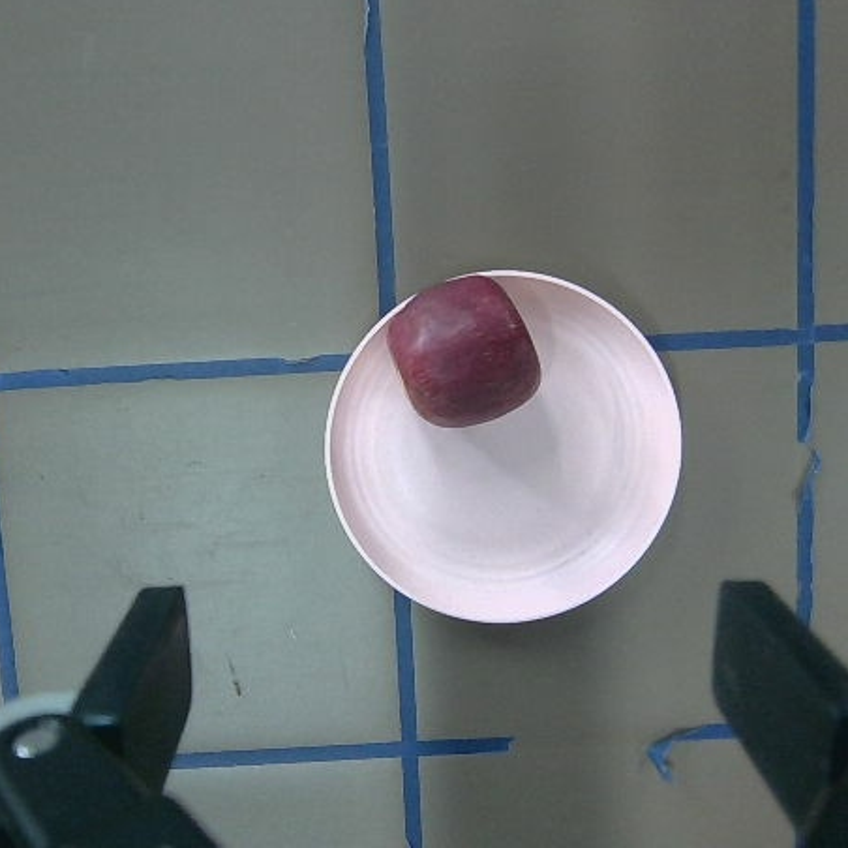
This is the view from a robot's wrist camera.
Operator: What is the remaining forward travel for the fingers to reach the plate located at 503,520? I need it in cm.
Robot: Something like 34.0 centimetres.
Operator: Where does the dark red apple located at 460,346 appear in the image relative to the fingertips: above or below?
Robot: In the image, the dark red apple located at 460,346 is above the fingertips.
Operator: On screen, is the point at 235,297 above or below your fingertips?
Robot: The point at 235,297 appears above the fingertips in the shot.
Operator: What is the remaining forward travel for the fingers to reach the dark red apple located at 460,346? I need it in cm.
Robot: Something like 27.5 centimetres.
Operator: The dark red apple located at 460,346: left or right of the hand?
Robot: For the dark red apple located at 460,346, it's right.
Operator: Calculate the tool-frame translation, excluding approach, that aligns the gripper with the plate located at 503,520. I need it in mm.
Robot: To center the plate located at 503,520 on the tool axis, the gripper moves 49 millimetres right and 107 millimetres down.
